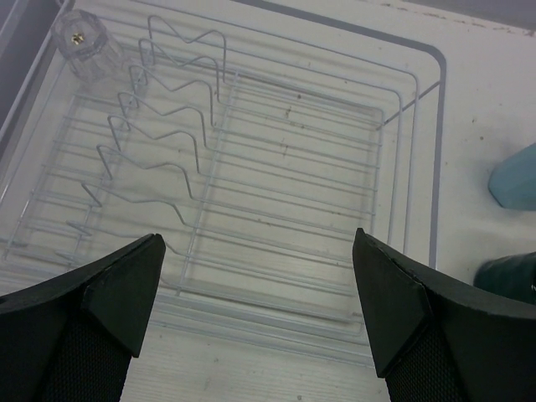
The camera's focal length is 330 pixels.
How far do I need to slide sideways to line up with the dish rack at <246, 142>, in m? left by 0.022
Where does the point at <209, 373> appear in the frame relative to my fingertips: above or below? below
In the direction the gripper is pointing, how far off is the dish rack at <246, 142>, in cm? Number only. 23.9
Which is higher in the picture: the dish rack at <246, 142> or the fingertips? the dish rack at <246, 142>
